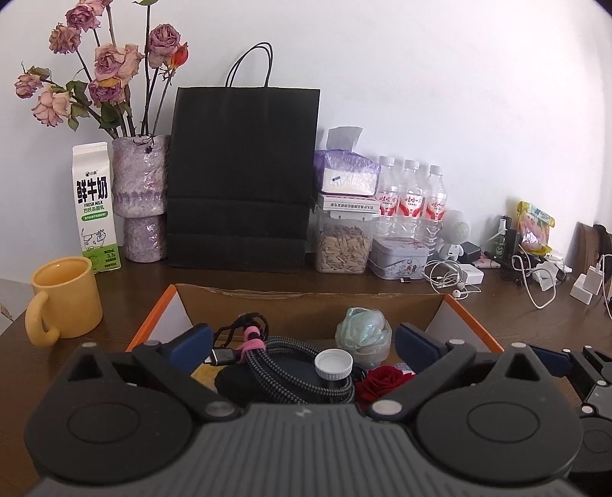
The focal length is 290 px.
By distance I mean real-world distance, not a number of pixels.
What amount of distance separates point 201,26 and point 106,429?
67.5cm

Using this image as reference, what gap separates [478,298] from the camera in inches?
18.87

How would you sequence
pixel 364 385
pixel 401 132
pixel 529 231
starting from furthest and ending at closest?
pixel 529 231, pixel 401 132, pixel 364 385

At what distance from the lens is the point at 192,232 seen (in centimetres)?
48.5

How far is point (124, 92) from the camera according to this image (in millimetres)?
332

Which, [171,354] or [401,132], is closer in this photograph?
[171,354]

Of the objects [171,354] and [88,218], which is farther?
[88,218]

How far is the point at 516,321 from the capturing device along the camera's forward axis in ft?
1.318

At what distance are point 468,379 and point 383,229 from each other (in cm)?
52.2

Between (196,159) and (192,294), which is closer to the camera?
(192,294)

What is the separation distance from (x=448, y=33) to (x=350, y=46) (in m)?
0.278

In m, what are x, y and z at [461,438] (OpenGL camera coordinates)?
(0.033, -0.038, -0.044)

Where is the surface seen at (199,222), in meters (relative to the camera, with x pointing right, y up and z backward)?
(-0.185, 0.057, -0.481)

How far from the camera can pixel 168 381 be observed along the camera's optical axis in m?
0.068

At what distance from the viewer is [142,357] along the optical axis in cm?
7.9

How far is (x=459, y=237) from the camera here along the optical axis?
607 millimetres

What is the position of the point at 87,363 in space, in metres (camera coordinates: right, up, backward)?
(-0.072, -0.036, -0.070)

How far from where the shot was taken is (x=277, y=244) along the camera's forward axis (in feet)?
1.655

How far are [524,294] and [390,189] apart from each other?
402 mm

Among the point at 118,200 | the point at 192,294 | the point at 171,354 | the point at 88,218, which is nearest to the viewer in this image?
the point at 171,354

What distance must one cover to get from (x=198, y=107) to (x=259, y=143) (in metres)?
0.130

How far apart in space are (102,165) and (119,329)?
28.2 cm

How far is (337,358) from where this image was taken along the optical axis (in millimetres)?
217
